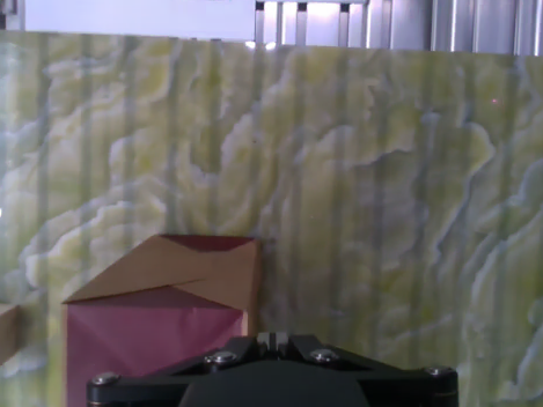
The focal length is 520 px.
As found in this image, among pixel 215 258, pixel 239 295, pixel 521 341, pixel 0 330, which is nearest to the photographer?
pixel 239 295

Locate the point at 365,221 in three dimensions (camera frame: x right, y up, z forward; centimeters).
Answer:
(9.1, -1.7, 50.3)

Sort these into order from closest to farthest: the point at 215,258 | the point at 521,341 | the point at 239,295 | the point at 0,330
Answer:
the point at 239,295 → the point at 215,258 → the point at 0,330 → the point at 521,341

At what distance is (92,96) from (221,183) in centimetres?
14.5

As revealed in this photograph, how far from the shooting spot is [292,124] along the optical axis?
1.628 ft

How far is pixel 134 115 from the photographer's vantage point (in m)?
0.496

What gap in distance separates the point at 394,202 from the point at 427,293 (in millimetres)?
94

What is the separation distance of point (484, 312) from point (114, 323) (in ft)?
1.213

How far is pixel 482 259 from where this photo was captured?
0.504m

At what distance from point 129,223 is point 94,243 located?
0.125ft

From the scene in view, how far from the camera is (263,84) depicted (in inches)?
19.42

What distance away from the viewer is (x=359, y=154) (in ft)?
1.633

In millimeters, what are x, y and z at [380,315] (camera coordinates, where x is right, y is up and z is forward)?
(106, -109, 509)

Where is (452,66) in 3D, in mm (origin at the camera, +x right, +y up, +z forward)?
(171, 130, 491)

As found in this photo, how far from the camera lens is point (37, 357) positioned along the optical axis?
0.516m

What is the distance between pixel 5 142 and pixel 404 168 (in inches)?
14.88

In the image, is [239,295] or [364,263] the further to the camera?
[364,263]

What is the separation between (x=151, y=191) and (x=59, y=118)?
108 millimetres

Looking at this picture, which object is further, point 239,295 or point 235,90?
point 235,90

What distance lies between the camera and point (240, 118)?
496 mm

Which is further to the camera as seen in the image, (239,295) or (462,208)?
(462,208)

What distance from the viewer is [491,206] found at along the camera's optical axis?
501 mm

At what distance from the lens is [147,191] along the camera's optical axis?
0.501 meters
